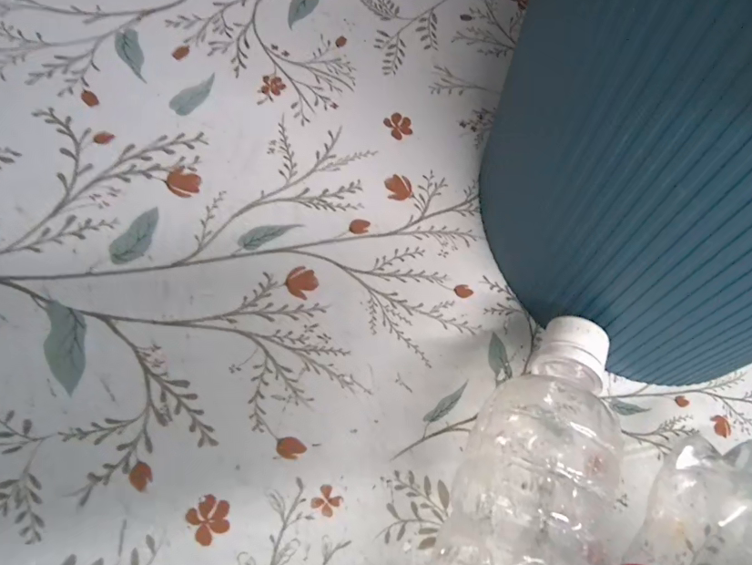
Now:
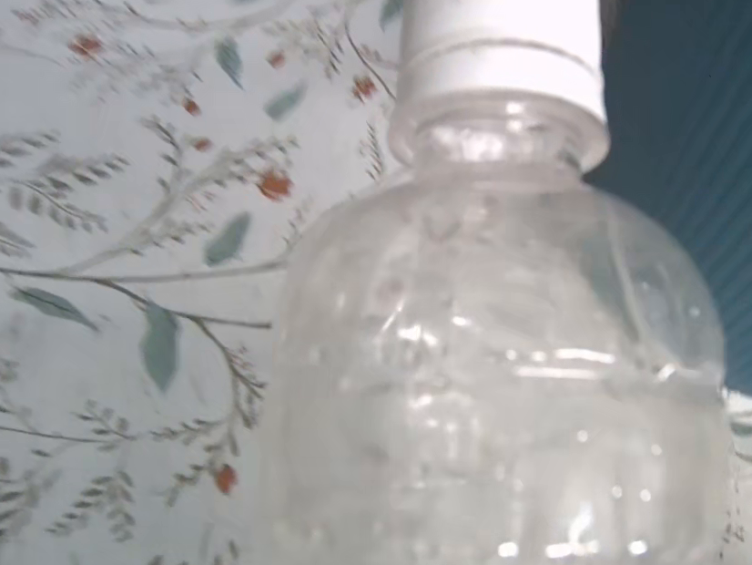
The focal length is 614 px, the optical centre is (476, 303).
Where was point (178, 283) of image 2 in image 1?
[83, 281]
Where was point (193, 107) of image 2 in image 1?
[92, 100]
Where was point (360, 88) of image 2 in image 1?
[269, 87]
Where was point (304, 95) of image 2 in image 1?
[211, 91]
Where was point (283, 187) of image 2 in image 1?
[192, 184]
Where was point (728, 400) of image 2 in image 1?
[615, 384]
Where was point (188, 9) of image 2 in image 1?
out of view
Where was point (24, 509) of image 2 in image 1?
out of view
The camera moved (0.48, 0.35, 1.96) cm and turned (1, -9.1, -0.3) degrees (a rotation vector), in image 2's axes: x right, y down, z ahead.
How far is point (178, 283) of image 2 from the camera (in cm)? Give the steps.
Same point in image 1: (83, 281)
Lens distortion: small
Corrected for the turn = (83, 281) rotated by (-1, 9.1, 0.3) degrees = (209, 291)
Disparity in x = 209 - 178 = 31 px
Pixels from centre = 209 - 476 = -267 px
Depth = (focal length · move right - pixels from centre · move ahead) / disparity = (614 · 0.48 - (-267) · 1.96) / 31 = (294.72 - (-523.32)) / 31 = 818.04 / 31 = 26.4 cm
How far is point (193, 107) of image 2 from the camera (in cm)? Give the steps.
Same point in image 1: (92, 100)
Lens distortion: small, but non-square pixels can throw off triangulation
Depth ≈ 31.1 cm
